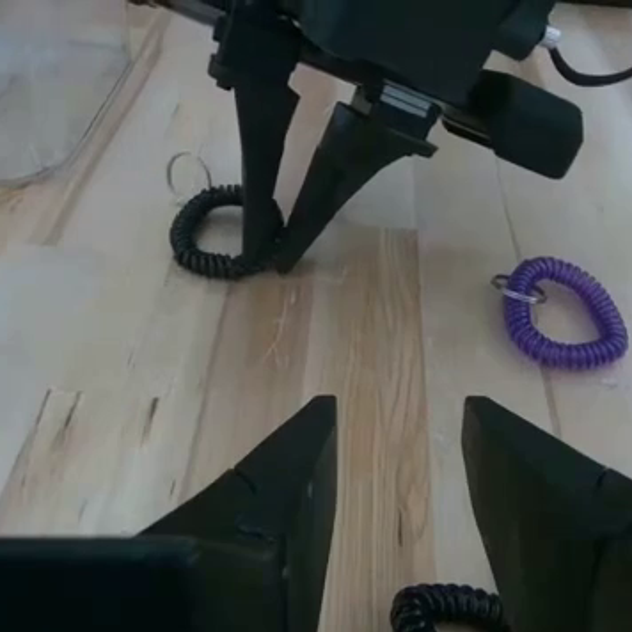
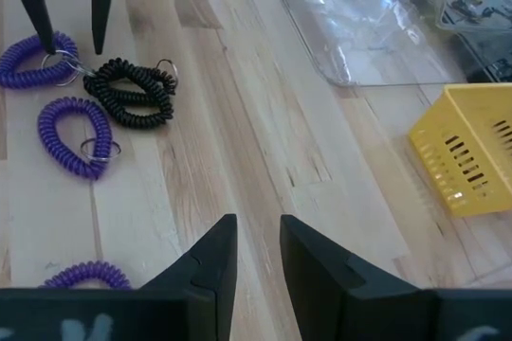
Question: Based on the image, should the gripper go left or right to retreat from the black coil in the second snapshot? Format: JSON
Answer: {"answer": "right"}

